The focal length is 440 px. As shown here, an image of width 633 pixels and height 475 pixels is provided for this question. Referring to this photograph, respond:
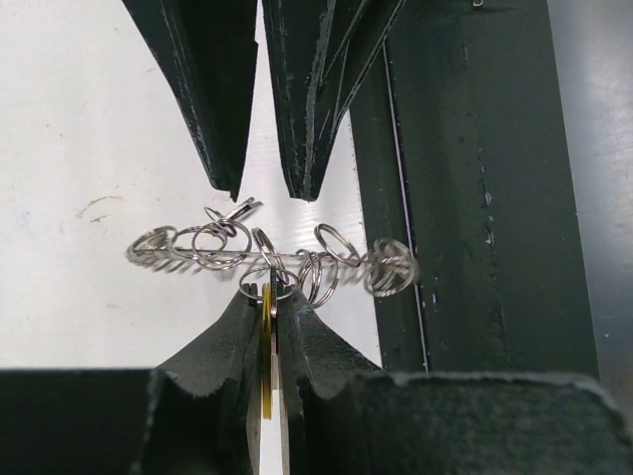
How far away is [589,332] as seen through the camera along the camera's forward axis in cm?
35.4

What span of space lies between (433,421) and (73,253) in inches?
16.08

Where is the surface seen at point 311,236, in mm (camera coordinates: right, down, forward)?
(-5, -1, 367)

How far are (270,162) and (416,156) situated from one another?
0.399 feet

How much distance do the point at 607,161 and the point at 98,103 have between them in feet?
1.405

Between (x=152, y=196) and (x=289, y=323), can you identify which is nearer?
(x=289, y=323)

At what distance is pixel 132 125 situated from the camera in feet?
1.228

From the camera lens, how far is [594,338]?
1.164 ft

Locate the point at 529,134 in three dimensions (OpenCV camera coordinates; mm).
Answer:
(169, -83, 362)

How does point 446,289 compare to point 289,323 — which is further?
point 446,289

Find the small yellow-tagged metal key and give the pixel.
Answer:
(265, 348)

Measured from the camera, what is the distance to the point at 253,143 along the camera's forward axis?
37.1 cm

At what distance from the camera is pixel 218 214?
0.365 m

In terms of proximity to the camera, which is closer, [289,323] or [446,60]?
[289,323]

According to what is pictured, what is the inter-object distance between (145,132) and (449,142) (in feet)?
0.851

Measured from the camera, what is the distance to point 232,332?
9.7cm

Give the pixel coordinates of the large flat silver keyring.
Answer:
[271, 259]

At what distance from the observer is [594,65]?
36.2 centimetres

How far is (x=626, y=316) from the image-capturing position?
1.166 feet
